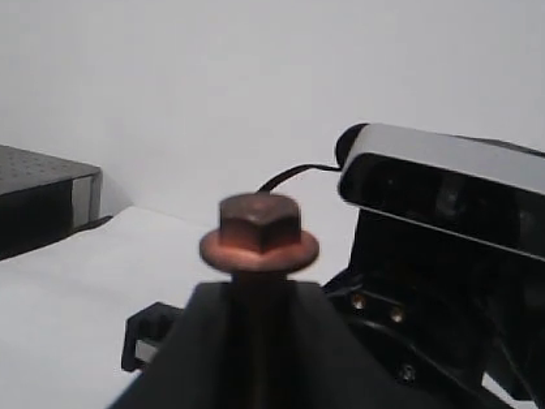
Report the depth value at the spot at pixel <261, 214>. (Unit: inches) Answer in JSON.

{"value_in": 4.2}

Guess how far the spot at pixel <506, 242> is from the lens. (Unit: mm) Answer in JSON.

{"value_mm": 198}

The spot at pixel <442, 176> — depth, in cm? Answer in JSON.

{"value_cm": 19.5}

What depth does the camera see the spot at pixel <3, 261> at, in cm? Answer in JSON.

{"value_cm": 67.2}

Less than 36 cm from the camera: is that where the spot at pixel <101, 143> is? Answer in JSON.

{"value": false}

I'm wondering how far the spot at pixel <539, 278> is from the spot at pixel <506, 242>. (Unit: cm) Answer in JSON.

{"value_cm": 8.2}

